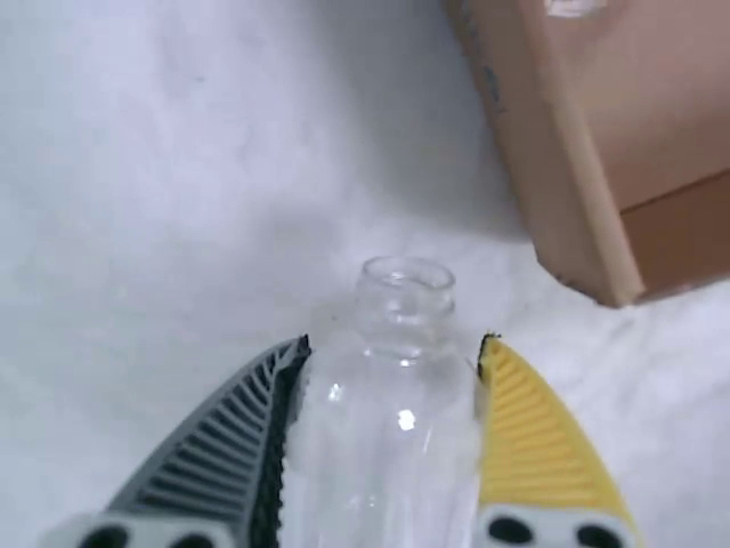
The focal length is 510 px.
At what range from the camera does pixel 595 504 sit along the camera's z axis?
8.0 cm

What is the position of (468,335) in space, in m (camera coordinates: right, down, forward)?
(0.030, 0.018, 0.153)

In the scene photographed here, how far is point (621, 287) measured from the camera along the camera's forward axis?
8.2cm

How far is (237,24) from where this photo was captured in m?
0.141

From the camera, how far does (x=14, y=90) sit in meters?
0.153

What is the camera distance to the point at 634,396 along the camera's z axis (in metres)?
0.152

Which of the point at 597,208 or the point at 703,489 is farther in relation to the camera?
the point at 703,489

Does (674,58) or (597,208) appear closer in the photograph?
(597,208)

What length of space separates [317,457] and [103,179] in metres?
0.105

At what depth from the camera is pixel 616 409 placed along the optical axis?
0.153 metres

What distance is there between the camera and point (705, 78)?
0.423 ft

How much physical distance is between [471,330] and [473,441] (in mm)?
55

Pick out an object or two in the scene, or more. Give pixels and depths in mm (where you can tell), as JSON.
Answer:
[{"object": "cardboard box", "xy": [593, 172], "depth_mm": 80}, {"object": "clear bottle", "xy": [394, 446]}]

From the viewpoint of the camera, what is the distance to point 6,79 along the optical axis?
0.153 meters

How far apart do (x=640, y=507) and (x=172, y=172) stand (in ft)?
0.555

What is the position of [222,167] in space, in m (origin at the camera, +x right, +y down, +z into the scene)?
(-0.041, -0.031, 0.148)

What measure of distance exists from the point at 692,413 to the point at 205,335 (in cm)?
14.6
